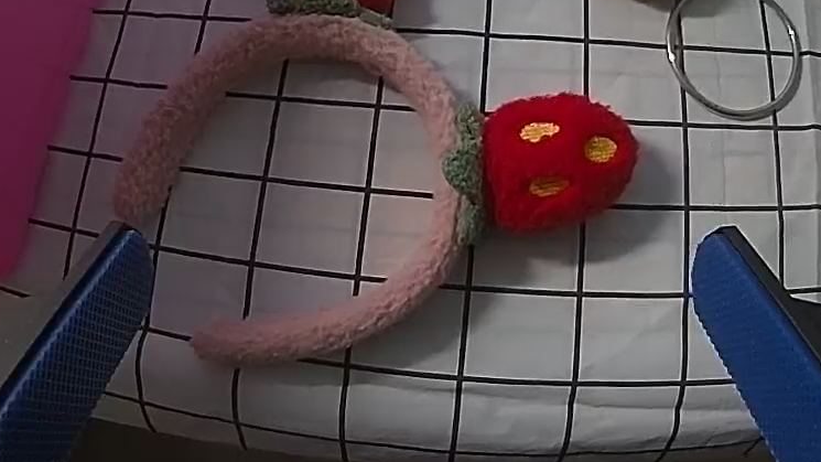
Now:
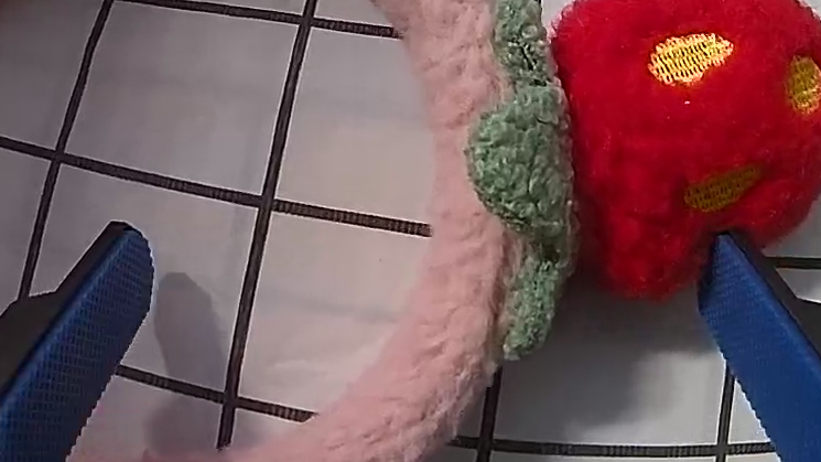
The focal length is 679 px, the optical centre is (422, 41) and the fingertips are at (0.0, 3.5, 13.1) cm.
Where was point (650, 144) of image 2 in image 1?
[519, 166]
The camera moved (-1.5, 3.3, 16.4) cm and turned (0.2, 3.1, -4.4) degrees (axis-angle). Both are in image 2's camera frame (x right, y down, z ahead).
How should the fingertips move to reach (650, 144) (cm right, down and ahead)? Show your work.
In image 1: (519, 166)
Lens distortion: small
Without the rotation = (519, 166) rotated by (-0.2, -3.1, 4.4) degrees = (472, 173)
Disparity in x = 472 - 650 = -178 px
Pixels from centre = 472 - 422 = 50 px
Depth = (focal length * move right - pixels from centre * move ahead) / disparity = (679 * (-1.5) - 50 * 16.4) / (-178) = (-1018.5 - 820) / (-178) = -1838.5 / (-178) = 10.3 cm
Right of the camera = (x - centre x) * depth / focal length = (650 - 422) * 10.3 / 679 = 3.5 cm
Down from the camera = (y - centre y) * depth / focal length = (144 - 41) * 10.3 / 679 = 1.6 cm
Offset = (right, down, depth) - fingertips = (3.5, 1.6, 10.3) - (0.0, 3.5, 13.1) = (3.5, -1.9, -2.8) cm
If I closed now, would that point be between the fingertips? no
